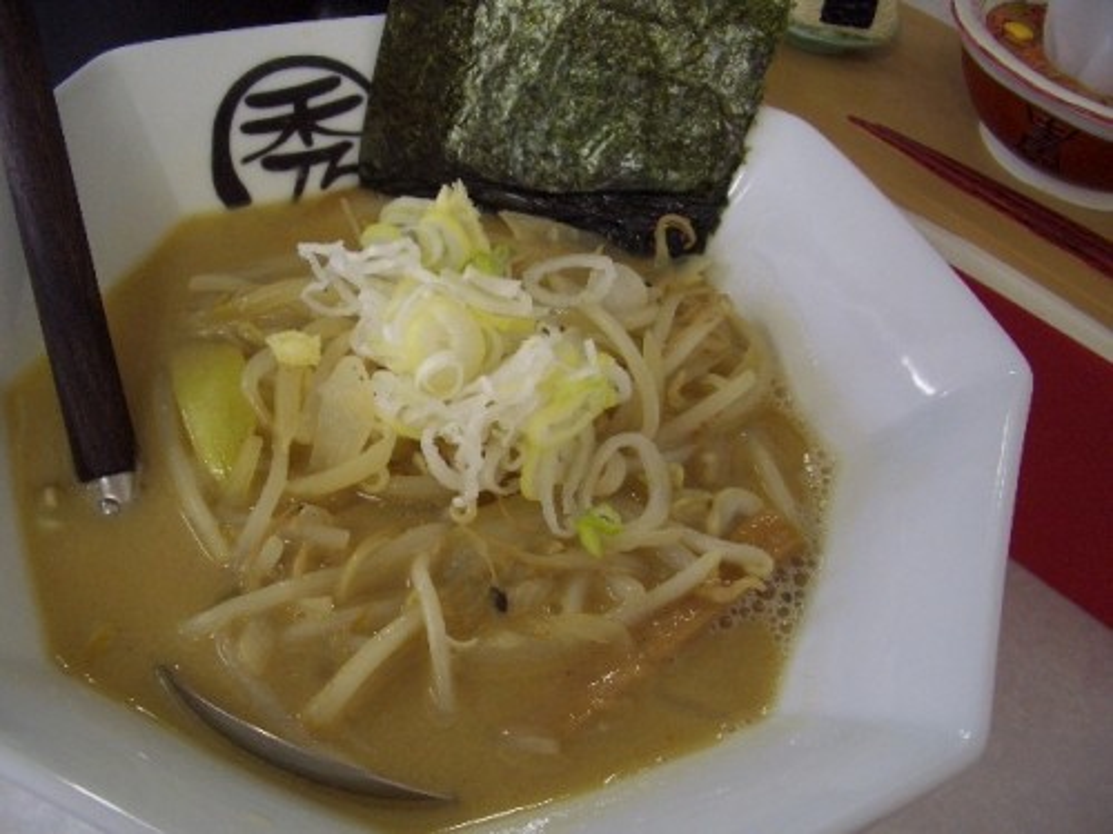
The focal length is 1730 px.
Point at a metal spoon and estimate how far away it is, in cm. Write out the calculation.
Location: (290, 750)
Edge pixels: (156, 674), (448, 801)
Apparent span = √((448 − 156)² + (801 − 674)²) = 318 px
Actual span ≈ 6.0 cm
Distance from the camera = focal length × actual span / apparent span = 1730 × 6.0 / 318 = 32.6 cm
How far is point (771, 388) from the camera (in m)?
0.416
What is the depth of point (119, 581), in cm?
35.7
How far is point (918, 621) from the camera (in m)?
0.332
